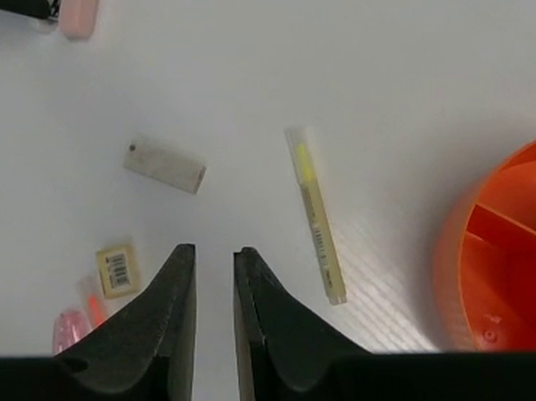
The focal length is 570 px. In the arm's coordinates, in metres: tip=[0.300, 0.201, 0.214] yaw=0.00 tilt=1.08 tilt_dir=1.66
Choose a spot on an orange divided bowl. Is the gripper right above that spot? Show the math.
Orange divided bowl: at (529, 241)
Going straight down, the gripper lands at: (276, 284)
Offset right in the image ~ 0.131 m
Offset up in the image ~ 0.017 m
Image right, in the arm's axes = (cos(yaw), sin(yaw)) = (cos(0.00), sin(0.00)) = (1.000, 0.000)
Image up, in the arm's axes = (-sin(yaw), cos(yaw)) = (0.000, 1.000)
Move = offset right * image right + offset up * image up = 0.131 * (1.000, 0.000) + 0.017 * (0.000, 1.000) = (0.131, 0.017) m
Target = tip + move = (0.300, 0.201) + (0.131, 0.017) = (0.431, 0.218) m
Distance to move = sqrt(0.131**2 + 0.017**2) = 0.132 m
Lined up (within 0.02 m)? 0.132 >= 0.02, so no
